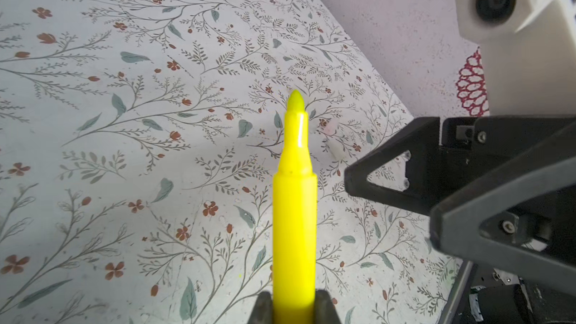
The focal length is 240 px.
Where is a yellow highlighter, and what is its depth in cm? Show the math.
Location: (295, 185)
Edge pixels: (273, 236), (315, 236)
Span in pixels = 315 − 273 = 42 px
True span ≈ 1.4 cm
Distance = focal length × true span ÷ span in pixels = 240 × 1.4 ÷ 42 = 8.0 cm
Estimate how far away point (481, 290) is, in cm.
36.9
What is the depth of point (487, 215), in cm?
8.7
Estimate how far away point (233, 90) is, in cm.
36.2
